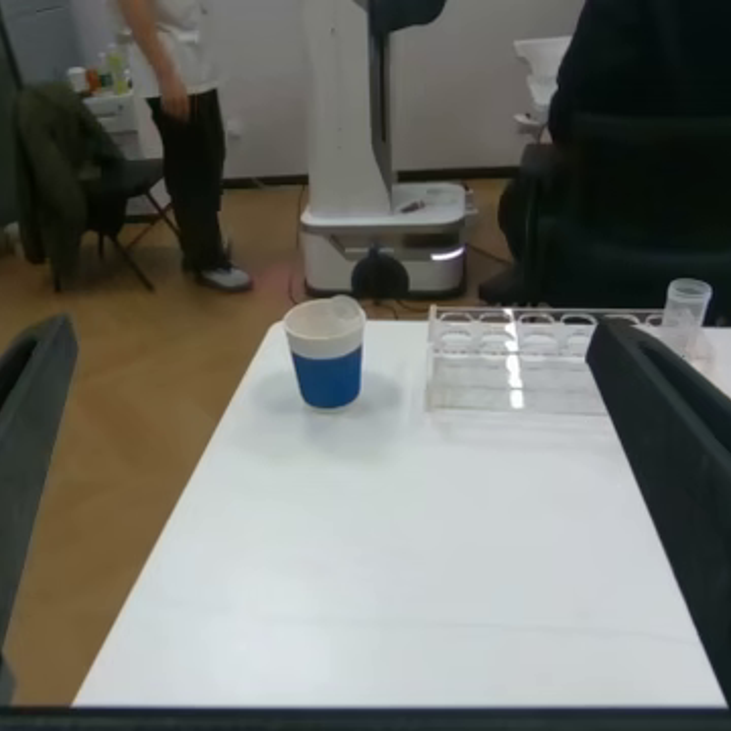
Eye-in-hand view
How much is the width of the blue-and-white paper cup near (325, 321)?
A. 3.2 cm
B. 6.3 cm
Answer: B
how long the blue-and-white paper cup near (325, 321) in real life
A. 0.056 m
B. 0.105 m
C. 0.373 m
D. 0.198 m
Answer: B
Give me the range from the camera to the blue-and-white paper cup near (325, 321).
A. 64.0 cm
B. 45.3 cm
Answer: A
